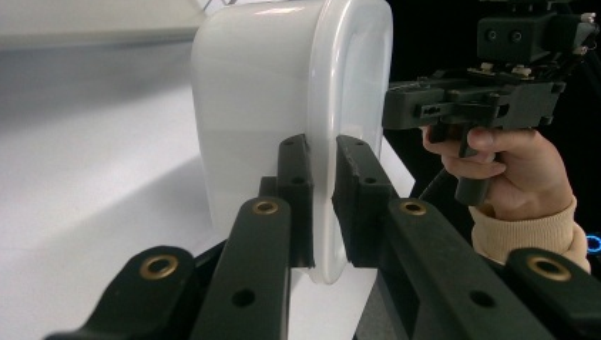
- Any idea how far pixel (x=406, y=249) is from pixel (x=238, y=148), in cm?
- roughly 11.1 cm
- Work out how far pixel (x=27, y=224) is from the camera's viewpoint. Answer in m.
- Its depth is about 0.147 m.
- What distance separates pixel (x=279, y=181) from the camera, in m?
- It's 0.085 m away.
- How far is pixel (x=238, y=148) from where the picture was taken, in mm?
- Close to 158 mm.
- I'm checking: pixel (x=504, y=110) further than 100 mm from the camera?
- yes
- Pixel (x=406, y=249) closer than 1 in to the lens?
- no
